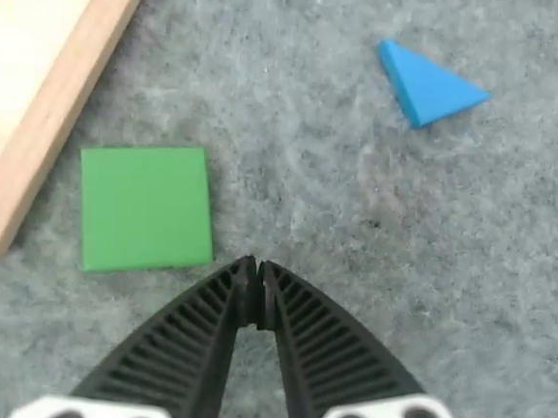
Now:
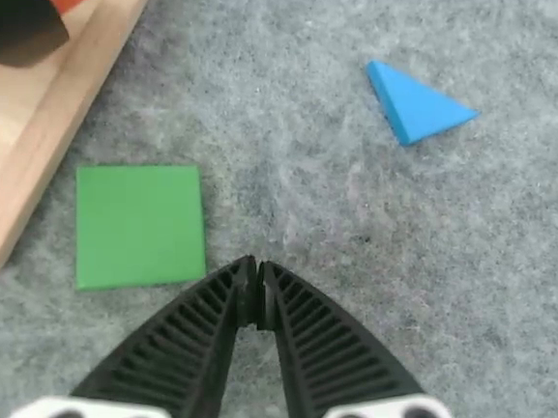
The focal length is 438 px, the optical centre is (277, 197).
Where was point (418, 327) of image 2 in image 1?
[427, 313]
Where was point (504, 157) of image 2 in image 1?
[517, 141]
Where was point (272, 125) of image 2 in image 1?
[279, 107]
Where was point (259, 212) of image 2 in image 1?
[266, 196]
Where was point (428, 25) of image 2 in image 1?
[443, 2]
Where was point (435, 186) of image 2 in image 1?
[446, 170]
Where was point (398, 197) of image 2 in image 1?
[408, 181]
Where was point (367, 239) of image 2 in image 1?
[377, 224]
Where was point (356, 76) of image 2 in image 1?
[367, 55]
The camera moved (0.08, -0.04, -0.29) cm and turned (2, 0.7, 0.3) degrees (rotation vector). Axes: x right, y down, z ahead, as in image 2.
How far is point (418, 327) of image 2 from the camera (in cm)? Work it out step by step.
Match in image 1: (427, 313)
Lens distortion: small
Without the rotation = (427, 313) rotated by (-2, -0.7, -0.3) degrees = (423, 328)
Disparity in x = 423 - 418 = 5 px, too small to triangulate
Depth by eye ~ 16.0 cm
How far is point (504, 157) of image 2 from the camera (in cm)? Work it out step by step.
Match in image 1: (517, 141)
Lens distortion: small
Without the rotation = (517, 141) rotated by (-2, -0.7, -0.3) degrees = (509, 156)
Disparity in x = 509 - 504 = 5 px, too small to triangulate
Depth by eye ~ 18.6 cm
